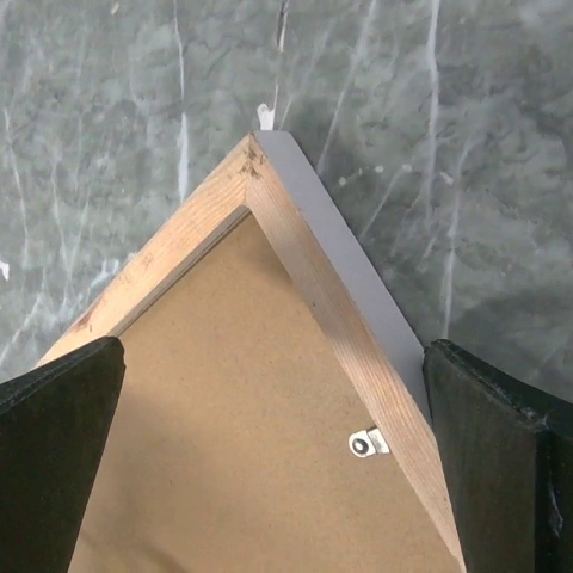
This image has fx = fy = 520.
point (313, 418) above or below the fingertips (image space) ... below
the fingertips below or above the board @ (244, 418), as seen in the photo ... above
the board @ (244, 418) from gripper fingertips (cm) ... 6
